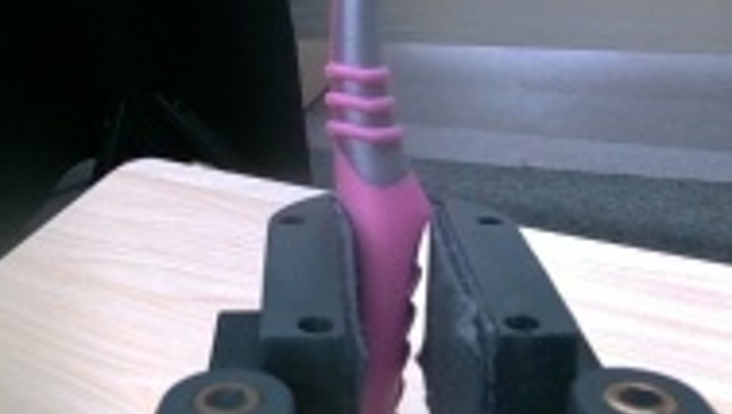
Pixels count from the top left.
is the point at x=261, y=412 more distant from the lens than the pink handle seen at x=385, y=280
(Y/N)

N

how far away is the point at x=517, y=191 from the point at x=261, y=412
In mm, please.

1643

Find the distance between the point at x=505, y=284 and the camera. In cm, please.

8.5

